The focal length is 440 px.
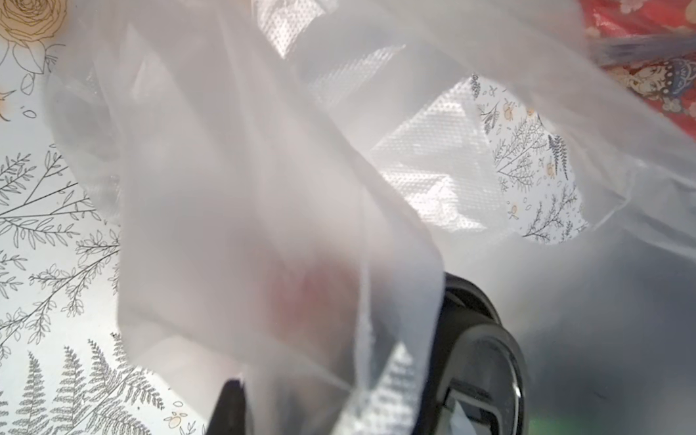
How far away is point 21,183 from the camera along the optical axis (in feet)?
0.66

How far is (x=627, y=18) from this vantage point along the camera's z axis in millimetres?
443

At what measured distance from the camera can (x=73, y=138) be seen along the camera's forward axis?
212mm

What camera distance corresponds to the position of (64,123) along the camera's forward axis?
208 millimetres

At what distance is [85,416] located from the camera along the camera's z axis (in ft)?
0.81

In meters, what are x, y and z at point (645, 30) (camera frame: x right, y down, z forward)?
(0.258, -0.161, 0.443)

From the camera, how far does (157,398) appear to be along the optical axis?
0.911 feet

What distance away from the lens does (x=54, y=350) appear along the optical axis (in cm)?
22.9

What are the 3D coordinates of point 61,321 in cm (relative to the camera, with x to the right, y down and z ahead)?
(-15.9, 5.5, 22.8)

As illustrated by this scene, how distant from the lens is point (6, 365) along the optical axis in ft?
0.70

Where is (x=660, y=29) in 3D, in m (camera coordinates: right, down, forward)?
(0.266, -0.159, 0.437)

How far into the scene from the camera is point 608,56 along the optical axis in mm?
476
